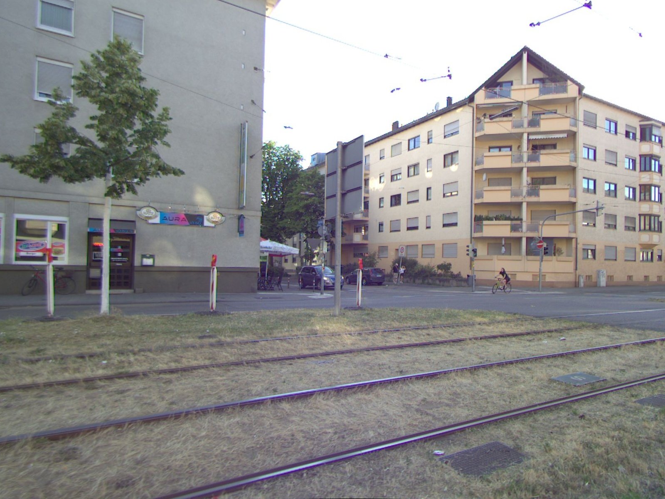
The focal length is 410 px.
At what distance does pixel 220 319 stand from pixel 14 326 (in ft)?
11.0

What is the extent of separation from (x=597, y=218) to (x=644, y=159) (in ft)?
30.4

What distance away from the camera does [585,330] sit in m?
8.54

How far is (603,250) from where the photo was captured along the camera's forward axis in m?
35.4

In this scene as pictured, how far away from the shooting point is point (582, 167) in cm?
3410

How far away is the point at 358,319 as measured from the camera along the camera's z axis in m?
8.98

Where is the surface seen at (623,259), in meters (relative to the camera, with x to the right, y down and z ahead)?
(27.33, 0.90, 36.91)

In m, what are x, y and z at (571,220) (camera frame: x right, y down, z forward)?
(19.47, -2.27, 32.23)

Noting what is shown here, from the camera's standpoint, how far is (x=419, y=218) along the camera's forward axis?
41696 millimetres

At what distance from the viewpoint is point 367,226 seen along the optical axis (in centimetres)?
5009

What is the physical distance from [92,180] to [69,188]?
879 mm

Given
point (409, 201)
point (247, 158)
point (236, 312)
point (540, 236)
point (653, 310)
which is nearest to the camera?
point (236, 312)

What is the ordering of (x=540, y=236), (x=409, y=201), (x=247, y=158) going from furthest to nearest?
1. (x=409, y=201)
2. (x=540, y=236)
3. (x=247, y=158)

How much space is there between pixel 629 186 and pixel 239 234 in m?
37.9

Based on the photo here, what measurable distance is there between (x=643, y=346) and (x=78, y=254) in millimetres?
19019

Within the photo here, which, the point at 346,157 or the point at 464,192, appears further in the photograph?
the point at 464,192

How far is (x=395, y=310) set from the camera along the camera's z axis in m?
10.5

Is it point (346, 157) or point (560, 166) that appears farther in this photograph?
point (560, 166)

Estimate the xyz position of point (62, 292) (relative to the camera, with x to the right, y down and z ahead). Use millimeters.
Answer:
(-9816, 1507, 15528)

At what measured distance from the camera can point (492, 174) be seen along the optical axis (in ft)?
117

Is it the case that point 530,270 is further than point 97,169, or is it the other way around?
point 530,270

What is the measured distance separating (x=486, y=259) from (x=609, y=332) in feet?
86.8

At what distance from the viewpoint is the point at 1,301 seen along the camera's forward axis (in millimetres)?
12900
